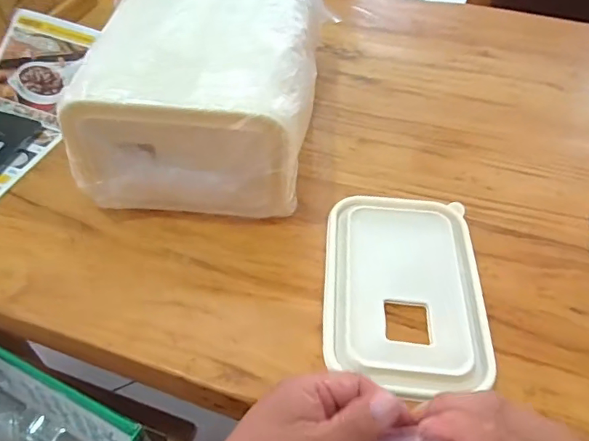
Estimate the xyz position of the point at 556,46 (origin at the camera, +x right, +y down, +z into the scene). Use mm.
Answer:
(374, -250, 713)

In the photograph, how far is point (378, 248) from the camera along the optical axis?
0.459 m

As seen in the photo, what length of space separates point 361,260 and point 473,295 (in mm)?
100

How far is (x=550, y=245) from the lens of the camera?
48.3 cm

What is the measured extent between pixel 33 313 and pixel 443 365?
338 millimetres

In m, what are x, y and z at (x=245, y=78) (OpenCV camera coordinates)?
(-0.042, -0.120, 0.405)

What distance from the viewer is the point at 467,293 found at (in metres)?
0.434

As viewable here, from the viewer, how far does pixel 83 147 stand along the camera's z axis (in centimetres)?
41.8

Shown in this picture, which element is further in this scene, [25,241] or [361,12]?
[361,12]

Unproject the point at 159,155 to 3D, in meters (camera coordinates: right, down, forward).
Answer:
(-0.120, -0.058, 0.425)

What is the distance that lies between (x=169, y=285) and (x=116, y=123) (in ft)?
0.482

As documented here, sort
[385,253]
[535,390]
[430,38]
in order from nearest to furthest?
[535,390], [385,253], [430,38]

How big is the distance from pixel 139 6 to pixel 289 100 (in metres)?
0.195

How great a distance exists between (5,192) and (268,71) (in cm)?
31.1

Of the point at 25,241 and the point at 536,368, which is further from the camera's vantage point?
the point at 25,241

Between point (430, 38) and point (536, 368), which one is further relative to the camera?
point (430, 38)

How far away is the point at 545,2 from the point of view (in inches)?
42.83

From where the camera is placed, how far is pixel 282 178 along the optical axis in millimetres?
436

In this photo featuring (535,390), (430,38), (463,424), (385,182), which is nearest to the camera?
(463,424)

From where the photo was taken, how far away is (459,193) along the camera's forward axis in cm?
51.8

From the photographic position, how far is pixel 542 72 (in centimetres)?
68.1

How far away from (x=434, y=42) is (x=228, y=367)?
0.556 meters

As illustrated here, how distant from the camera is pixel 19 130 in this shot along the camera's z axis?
0.548 m
